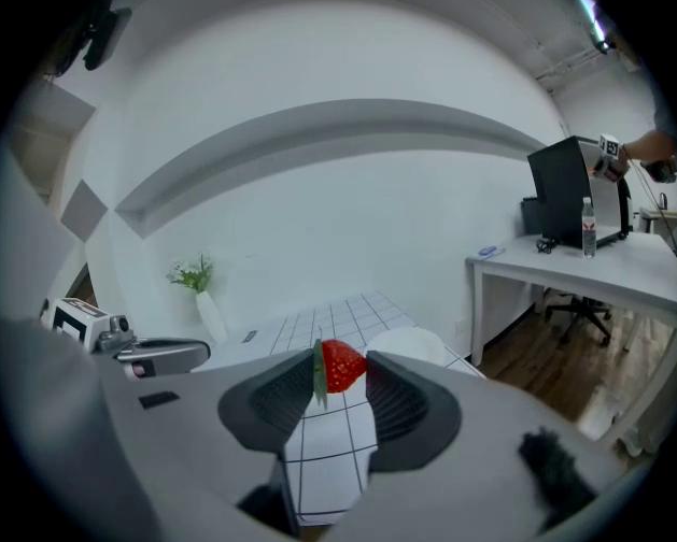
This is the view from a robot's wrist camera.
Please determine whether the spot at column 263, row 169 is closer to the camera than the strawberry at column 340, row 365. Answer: No
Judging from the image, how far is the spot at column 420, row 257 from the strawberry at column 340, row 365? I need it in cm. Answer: Around 69.5 cm
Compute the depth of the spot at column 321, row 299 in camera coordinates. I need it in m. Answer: Around 0.650 m
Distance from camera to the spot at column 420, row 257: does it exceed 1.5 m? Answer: No
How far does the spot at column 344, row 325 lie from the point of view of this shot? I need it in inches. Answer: Around 18.1 in
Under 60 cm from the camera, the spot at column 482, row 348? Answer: No
